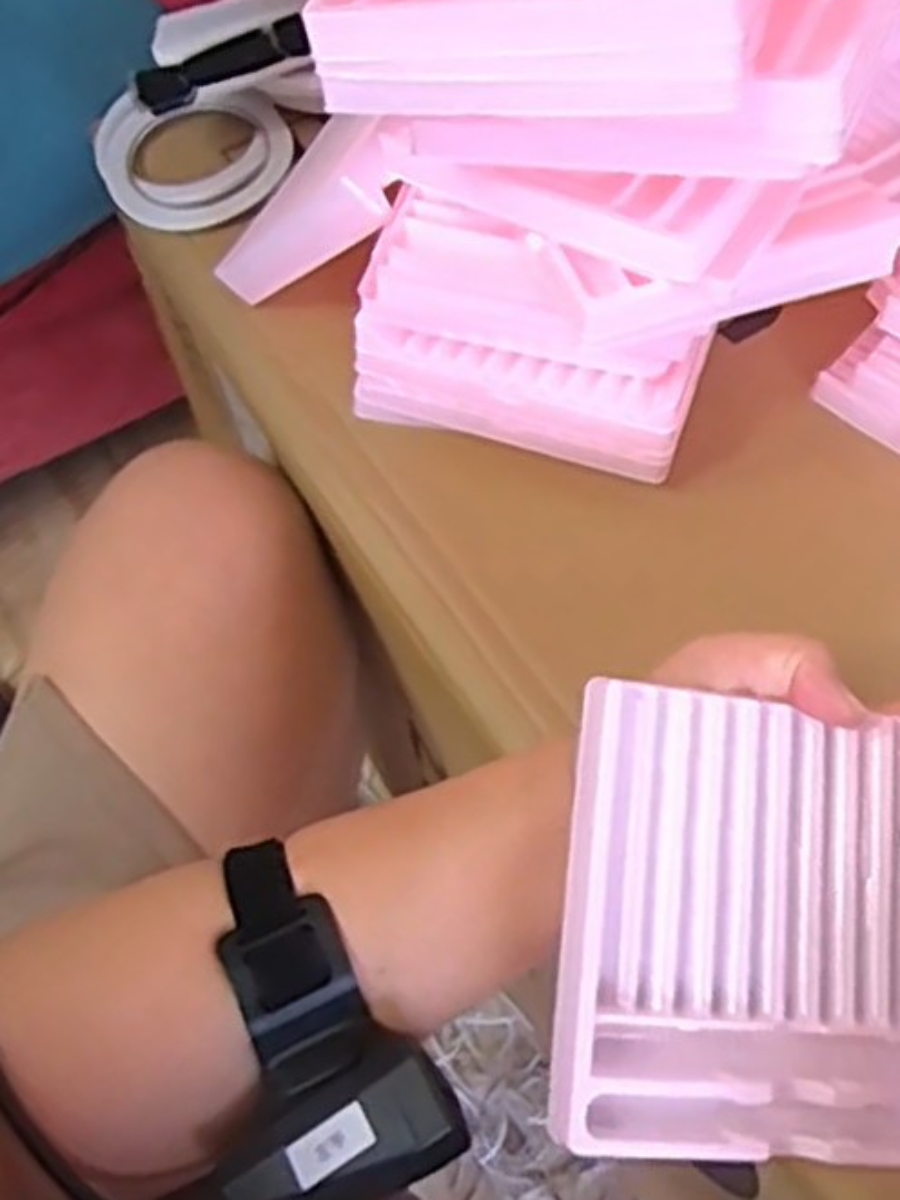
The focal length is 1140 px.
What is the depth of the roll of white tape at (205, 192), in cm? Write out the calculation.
Edges: (93, 158), (295, 158)
Real size ≈ 10.8 cm
Size in the image = 295 − 93 = 202 px
Distance = focal length × real size / size in the image = 1140 × 10.8 / 202 = 61.0 cm
